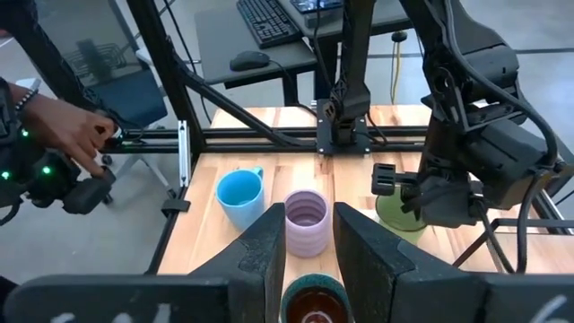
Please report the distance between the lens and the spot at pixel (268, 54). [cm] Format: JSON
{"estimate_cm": 95.9}
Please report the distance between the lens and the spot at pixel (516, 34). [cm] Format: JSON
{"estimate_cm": 272.5}
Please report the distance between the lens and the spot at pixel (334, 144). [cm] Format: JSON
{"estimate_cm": 70.1}
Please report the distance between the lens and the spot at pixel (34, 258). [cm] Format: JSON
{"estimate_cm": 149.9}
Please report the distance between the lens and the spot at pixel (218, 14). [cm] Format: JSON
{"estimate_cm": 120.4}
